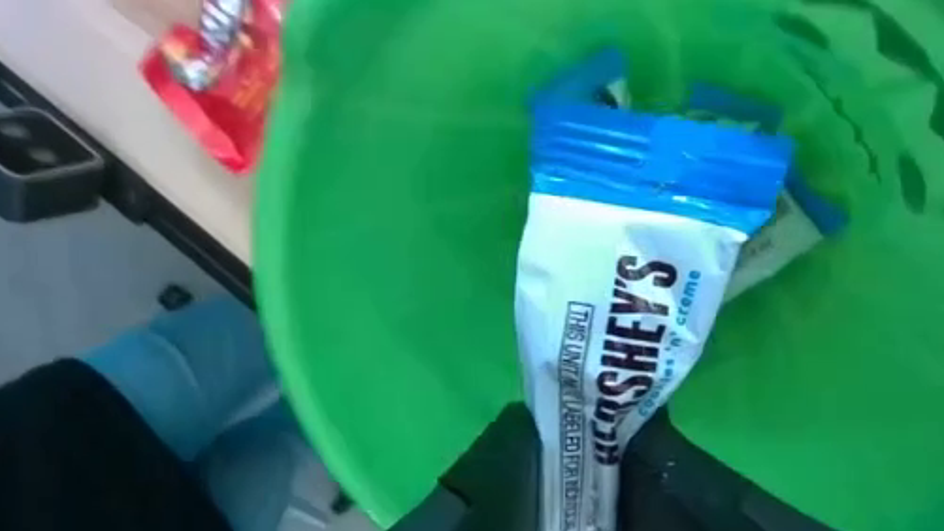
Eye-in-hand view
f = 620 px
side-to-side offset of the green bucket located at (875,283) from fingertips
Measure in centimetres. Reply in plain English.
For the fingers to line up with the green bucket located at (875,283), the hand should shift 8.1 cm to the right.

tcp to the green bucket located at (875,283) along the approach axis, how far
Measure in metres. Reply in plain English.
To be level with the green bucket located at (875,283), the gripper must still advance 0.062 m.

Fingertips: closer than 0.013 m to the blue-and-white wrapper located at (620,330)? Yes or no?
No

